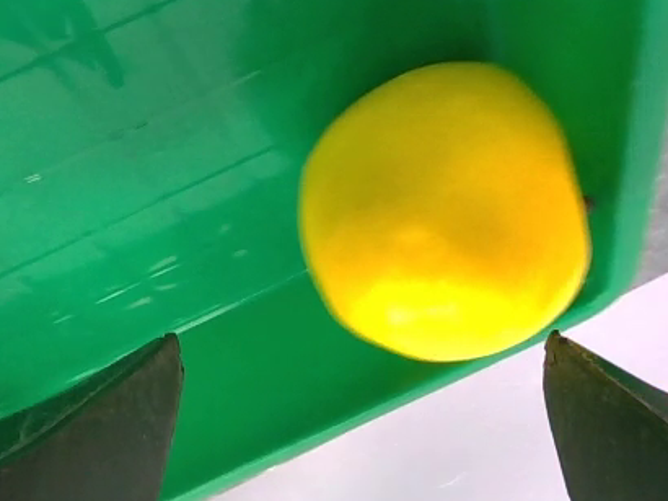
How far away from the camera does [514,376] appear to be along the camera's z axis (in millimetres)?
386

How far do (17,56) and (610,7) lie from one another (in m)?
0.128

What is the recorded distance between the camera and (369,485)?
389 millimetres

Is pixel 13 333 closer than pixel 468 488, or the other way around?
pixel 13 333

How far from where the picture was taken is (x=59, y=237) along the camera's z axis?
0.624ft

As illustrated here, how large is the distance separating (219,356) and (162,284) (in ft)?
0.110

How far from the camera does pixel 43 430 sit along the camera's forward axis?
0.093m

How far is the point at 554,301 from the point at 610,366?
4.2cm

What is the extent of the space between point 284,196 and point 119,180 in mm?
50

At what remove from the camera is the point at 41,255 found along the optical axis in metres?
0.193

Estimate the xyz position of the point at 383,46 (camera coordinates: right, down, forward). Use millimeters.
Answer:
(14, -56, 175)

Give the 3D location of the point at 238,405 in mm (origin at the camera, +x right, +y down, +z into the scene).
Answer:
(-32, 53, 217)

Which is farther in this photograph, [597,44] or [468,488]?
[468,488]

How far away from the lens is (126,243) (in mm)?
201

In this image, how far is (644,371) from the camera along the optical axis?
36.1 centimetres

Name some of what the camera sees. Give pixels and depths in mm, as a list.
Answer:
- tray [95,116]: 165 mm
- yellow fruit [440,211]: 148 mm

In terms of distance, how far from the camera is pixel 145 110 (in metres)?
0.168
